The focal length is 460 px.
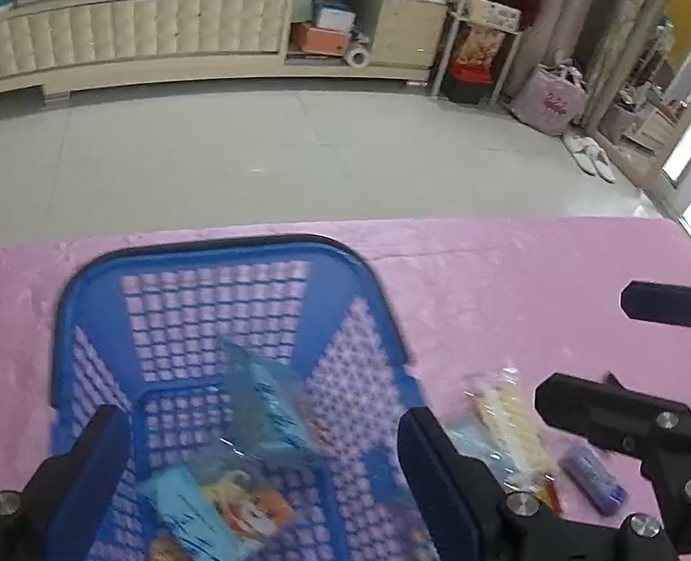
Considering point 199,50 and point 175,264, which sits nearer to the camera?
point 175,264

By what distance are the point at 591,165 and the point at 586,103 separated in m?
0.341

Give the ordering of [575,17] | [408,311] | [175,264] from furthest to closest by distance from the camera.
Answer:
[575,17]
[408,311]
[175,264]

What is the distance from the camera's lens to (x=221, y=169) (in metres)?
1.088

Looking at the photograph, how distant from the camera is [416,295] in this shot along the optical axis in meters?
0.406

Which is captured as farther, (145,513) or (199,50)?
(199,50)

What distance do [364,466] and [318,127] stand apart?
46.35 inches

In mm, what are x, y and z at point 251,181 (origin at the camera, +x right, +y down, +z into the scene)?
(-222, -240, 1082)

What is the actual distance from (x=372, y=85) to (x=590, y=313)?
131.8cm

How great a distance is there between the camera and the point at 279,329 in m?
0.293

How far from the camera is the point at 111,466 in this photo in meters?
0.089

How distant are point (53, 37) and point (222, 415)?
127.8cm

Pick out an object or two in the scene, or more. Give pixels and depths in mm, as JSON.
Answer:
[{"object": "long white cabinet", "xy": [179, 26], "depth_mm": 1133}, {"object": "small purple packet", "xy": [592, 476], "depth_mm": 315}, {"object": "blue plastic basket", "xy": [97, 311], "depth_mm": 214}]

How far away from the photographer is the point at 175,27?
44.44 inches

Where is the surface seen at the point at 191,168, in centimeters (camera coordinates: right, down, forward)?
(-37.3, -28.1, 106.9)

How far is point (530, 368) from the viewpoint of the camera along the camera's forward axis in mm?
385

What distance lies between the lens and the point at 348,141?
1.277 meters

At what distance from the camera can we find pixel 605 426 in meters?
0.105
